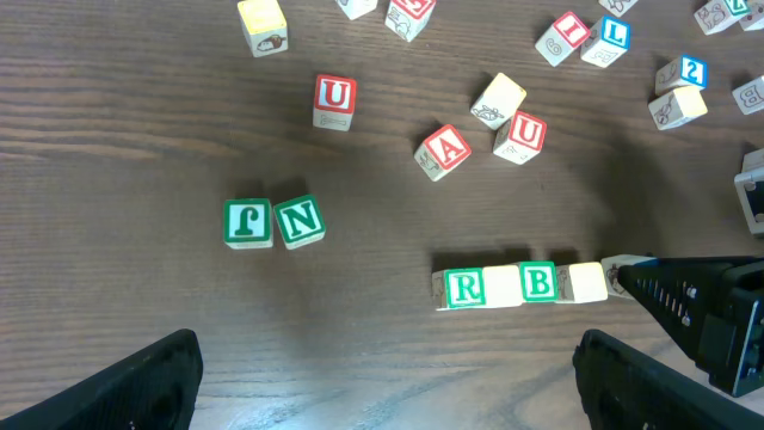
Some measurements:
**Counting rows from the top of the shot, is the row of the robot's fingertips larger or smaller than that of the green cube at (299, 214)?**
The row number is larger for the robot's fingertips.

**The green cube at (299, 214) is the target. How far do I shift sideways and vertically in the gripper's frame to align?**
Go 5.9 cm to the left and 4.5 cm down.

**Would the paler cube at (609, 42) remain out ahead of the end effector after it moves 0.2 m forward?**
Yes

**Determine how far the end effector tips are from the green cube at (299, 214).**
About 18.6 cm straight-line.

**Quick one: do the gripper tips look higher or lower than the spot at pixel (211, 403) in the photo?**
The gripper tips are higher in the photo.

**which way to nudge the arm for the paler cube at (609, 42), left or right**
I'm going with right.

